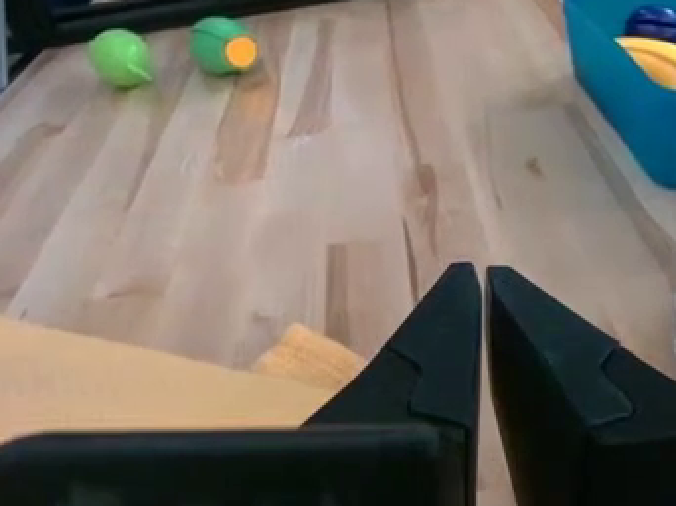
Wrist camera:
Input: Which one is less deep in the scene, the green toy vegetable near (x=119, y=58) or the yellow banana near (x=669, y=62)?
(a) the yellow banana
(b) the green toy vegetable
Output: (a) the yellow banana
Input: Tell me the width of the green toy vegetable near (x=119, y=58) in the real world.
(a) 4.7 cm
(b) 2.6 cm
Output: (a) 4.7 cm
Input: Please determine how far apart the yellow banana near (x=669, y=62) and the green toy vegetable near (x=119, y=58) are.
(a) 202.3 cm
(b) 425.9 cm
(c) 96.1 cm
(d) 45.6 cm
Output: (d) 45.6 cm
